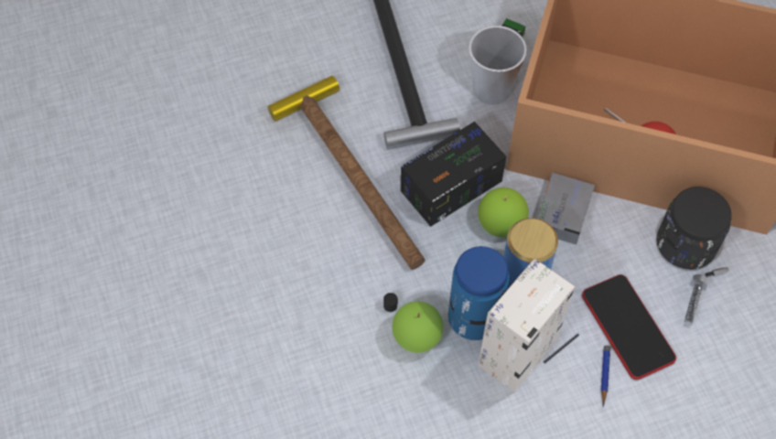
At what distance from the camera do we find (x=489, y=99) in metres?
1.69

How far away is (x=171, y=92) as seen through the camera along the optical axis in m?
1.72

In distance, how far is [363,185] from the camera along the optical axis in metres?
1.61

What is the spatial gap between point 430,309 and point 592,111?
0.44 meters

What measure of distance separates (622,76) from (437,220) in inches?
15.25

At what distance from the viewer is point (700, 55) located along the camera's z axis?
1.70 m

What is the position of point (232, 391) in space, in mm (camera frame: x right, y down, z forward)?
(-204, 227, 1480)

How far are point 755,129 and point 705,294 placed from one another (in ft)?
0.96

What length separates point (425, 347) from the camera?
147.1 centimetres

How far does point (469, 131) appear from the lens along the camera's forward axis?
1.60m

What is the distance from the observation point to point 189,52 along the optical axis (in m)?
1.75

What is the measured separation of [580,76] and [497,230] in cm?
32.8

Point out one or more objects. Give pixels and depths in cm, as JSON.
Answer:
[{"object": "box", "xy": [565, 206], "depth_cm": 158.5}, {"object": "cap", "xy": [390, 302], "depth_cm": 152.1}]

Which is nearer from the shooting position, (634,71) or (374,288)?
(374,288)

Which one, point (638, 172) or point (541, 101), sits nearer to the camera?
point (638, 172)

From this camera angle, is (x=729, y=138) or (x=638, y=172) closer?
(x=638, y=172)

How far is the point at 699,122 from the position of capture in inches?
66.53

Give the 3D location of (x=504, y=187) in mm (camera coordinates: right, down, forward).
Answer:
(163, -44, 1570)
